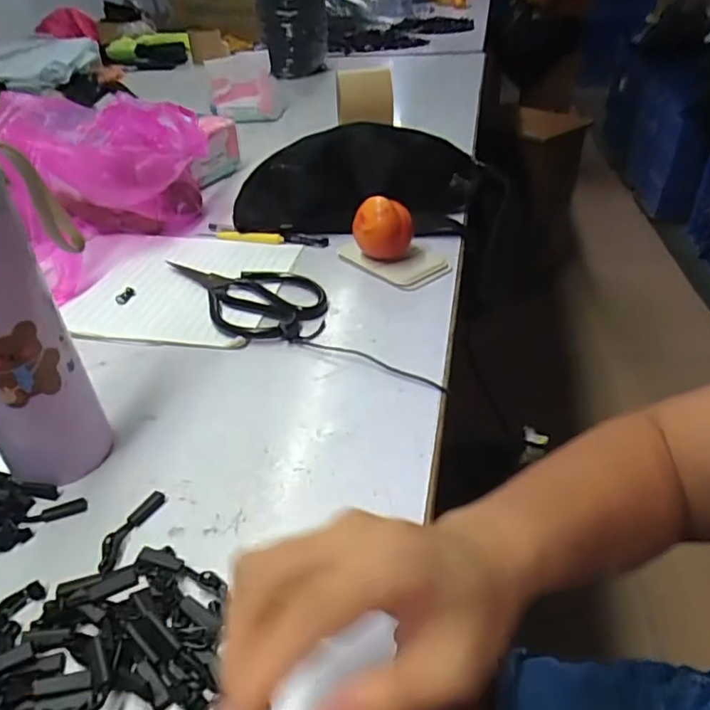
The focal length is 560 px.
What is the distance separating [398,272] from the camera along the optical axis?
53.4 centimetres

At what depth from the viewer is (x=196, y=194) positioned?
661 mm

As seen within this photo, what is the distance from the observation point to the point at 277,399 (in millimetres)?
407

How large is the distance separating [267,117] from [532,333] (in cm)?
134.3

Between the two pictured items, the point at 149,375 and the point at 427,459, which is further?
the point at 149,375

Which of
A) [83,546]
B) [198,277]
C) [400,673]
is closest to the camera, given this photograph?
[400,673]

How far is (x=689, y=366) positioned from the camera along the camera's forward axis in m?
1.951

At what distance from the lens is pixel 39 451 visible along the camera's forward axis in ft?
1.169

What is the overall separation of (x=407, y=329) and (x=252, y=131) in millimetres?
736

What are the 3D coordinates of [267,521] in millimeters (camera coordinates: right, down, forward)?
(-50, 97, 325)

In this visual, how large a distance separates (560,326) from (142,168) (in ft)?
5.837

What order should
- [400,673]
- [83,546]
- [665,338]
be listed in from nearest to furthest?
1. [400,673]
2. [83,546]
3. [665,338]

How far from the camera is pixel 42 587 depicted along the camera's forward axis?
0.969 ft

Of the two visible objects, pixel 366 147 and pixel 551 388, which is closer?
pixel 366 147

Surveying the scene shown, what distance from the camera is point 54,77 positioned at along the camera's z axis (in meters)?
1.127

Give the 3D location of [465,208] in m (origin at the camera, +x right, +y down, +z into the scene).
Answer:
(0.129, -0.171, 0.654)

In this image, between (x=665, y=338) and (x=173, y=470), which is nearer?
(x=173, y=470)

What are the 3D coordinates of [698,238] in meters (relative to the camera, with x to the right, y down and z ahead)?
(1.280, -0.433, 2.089)

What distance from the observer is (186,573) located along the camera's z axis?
297mm

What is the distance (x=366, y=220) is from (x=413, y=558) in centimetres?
39.3

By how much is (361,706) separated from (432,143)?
57.0 centimetres

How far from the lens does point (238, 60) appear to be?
966mm

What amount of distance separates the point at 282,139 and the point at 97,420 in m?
0.875
